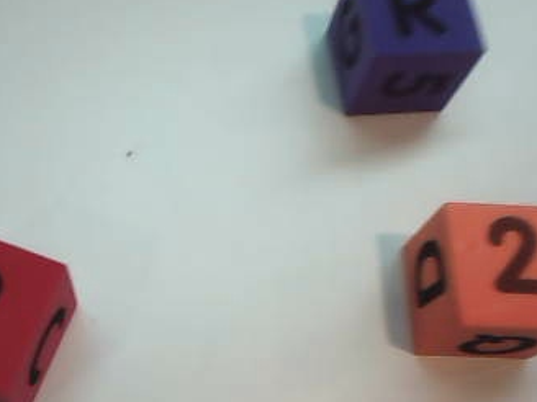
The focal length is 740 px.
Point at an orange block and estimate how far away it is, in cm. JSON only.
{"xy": [493, 272], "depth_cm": 28.0}
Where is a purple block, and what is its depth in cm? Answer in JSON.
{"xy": [406, 44], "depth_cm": 31.7}
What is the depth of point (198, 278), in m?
0.32
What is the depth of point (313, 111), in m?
0.36
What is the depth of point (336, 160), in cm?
34.9
